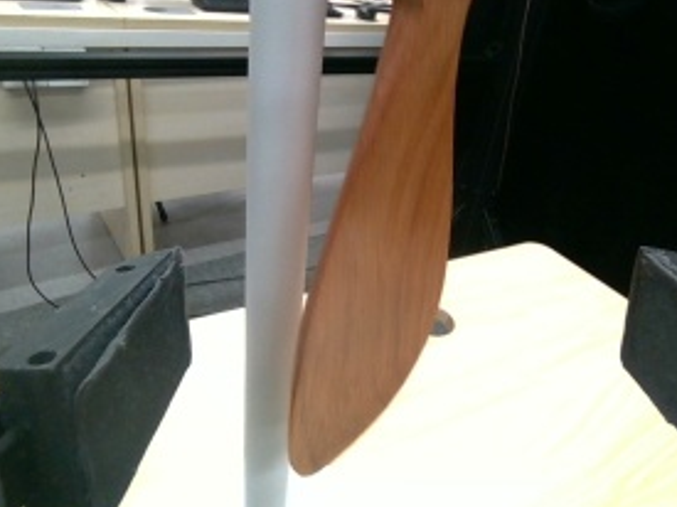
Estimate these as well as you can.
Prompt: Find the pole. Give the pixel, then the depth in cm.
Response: (279, 193), 15.0 centimeters

